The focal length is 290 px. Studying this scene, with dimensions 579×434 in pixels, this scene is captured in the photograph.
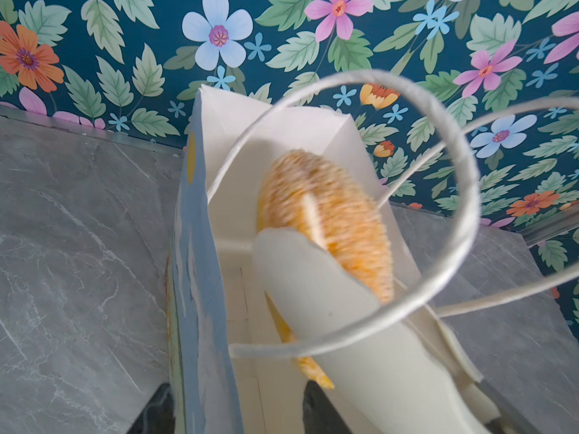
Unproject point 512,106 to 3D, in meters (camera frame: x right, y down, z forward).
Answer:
(0.328, -0.153, 0.505)

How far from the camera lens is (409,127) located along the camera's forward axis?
52.9 cm

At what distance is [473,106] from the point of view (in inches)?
20.21

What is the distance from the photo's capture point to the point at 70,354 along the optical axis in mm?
271

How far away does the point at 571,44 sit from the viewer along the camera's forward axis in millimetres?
453

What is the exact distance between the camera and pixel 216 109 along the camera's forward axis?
179mm

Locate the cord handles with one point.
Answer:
(468,200)

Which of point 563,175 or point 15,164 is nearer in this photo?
point 15,164

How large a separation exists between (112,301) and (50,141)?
255 mm

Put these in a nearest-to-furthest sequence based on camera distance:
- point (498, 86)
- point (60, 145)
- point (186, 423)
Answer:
point (186, 423), point (60, 145), point (498, 86)

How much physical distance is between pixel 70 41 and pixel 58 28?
0.017m

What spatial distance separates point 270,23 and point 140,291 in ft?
1.169

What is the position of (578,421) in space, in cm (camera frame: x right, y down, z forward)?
(48.5, 32.9, 56.1)

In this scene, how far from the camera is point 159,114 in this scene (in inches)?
17.39

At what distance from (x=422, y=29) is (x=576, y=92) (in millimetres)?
281

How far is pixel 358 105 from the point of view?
48.2 cm

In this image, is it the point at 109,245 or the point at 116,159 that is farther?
the point at 116,159

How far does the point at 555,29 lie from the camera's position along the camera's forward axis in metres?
0.435
